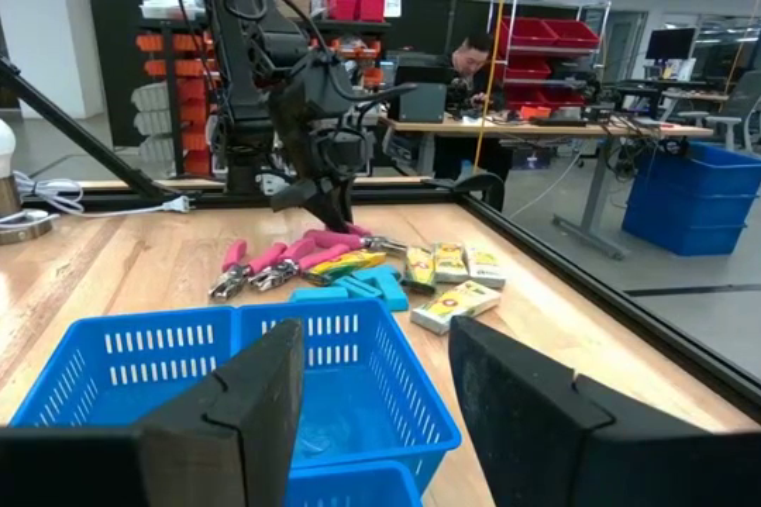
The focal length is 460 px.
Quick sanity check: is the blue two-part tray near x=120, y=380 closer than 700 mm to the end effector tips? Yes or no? yes
